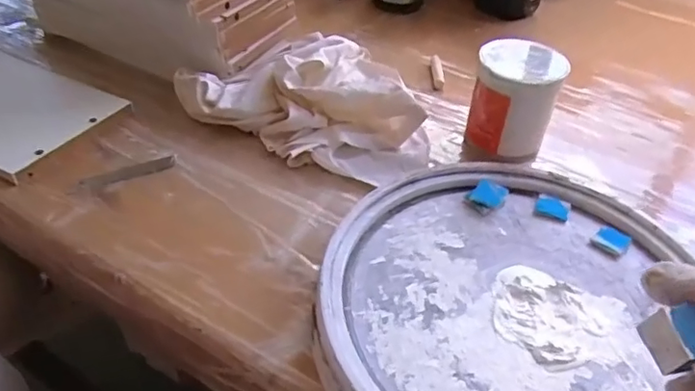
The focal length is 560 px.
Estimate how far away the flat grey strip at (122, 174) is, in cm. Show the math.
Edges: (81, 186), (176, 159)
Actual span ≈ 9.1 cm
Span in pixels = √((176 − 81)² + (186 − 159)²) = 99 px
Depth = focal length × actual span / span in pixels = 560 × 9.1 / 99 = 51.5 cm
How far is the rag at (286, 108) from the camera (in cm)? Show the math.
Edges: (174, 80), (429, 139)
Actual span ≈ 27.9 cm
Span in pixels = √((429 − 174)² + (139 − 80)²) = 262 px
Depth = focal length × actual span / span in pixels = 560 × 27.9 / 262 = 59.6 cm
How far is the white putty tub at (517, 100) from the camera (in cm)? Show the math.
Edges: (527, 39), (507, 160)
Actual span ≈ 12.2 cm
Span in pixels = √((527 − 507)² + (160 − 39)²) = 123 px
Depth = focal length × actual span / span in pixels = 560 × 12.2 / 123 = 55.5 cm
